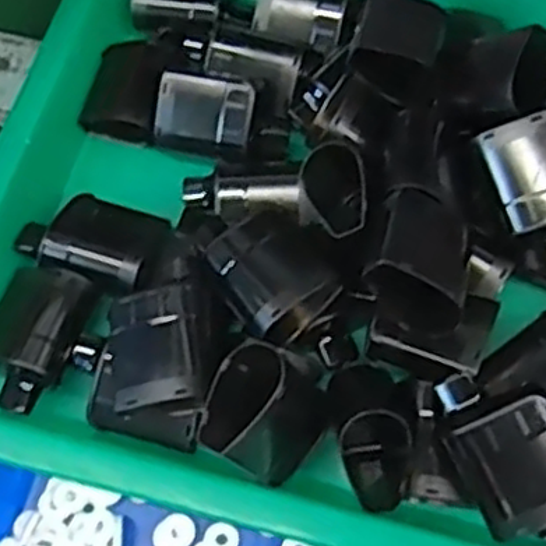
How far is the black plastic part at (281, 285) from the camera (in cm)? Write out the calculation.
Edge pixels: (243, 219), (313, 328)
True span ≈ 4.8 cm
Span in the image = √((313 − 243)² + (328 − 219)²) = 130 px
Focal length ≈ 860 px
Depth = focal length × true span ÷ span in the image = 860 × 4.8 ÷ 130 = 31.8 cm
